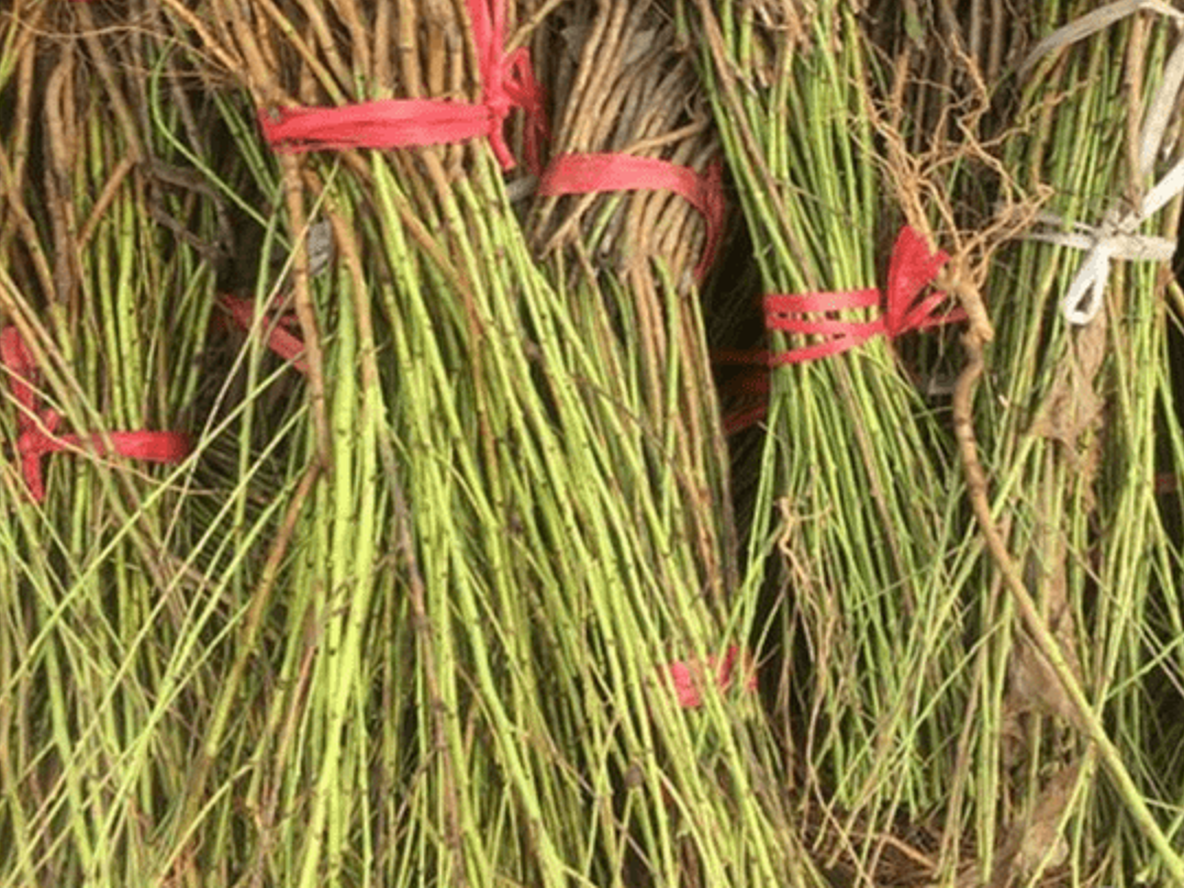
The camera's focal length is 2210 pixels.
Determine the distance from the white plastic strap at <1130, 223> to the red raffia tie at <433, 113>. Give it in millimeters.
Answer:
Roughly 372 mm in a straight line.
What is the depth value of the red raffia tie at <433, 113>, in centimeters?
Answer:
Roughly 108.7 cm.
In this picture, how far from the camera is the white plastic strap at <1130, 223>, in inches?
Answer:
Maybe 46.0 in.
